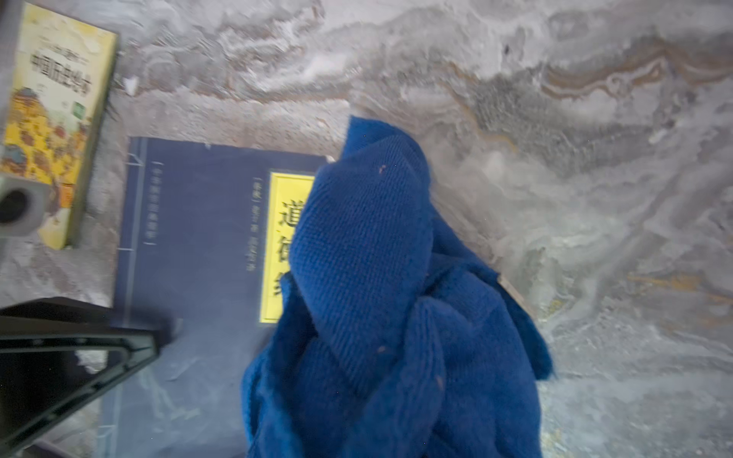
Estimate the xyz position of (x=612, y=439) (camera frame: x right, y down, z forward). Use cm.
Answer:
(12.7, 10.3, 13.2)

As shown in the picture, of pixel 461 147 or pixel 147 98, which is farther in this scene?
pixel 147 98

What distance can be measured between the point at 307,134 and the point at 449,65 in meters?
0.106

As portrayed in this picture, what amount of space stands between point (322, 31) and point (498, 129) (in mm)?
142

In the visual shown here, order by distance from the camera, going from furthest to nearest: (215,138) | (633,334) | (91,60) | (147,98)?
(91,60) > (147,98) > (215,138) > (633,334)

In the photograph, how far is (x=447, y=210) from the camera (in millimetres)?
160

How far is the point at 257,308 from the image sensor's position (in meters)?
0.166

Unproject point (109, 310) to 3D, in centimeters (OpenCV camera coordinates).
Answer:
(-15.8, 4.9, 15.8)

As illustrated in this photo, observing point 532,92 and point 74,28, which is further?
point 74,28

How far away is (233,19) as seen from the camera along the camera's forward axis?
0.220 metres

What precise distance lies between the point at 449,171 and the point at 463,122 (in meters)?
0.028

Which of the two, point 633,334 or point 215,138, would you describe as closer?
point 633,334

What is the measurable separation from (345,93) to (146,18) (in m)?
0.245

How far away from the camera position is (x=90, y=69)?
28.8cm

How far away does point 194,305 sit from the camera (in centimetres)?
16.2

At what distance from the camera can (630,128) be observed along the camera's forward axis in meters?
0.131

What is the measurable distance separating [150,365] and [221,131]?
0.558ft

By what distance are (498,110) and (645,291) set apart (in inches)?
4.53

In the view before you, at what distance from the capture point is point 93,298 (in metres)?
0.288

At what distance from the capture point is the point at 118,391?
0.153m

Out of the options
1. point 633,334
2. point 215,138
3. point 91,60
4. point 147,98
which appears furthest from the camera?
point 91,60

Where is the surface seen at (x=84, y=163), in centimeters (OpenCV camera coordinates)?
(-31.8, -6.5, 29.0)

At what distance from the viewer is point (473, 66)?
0.156m
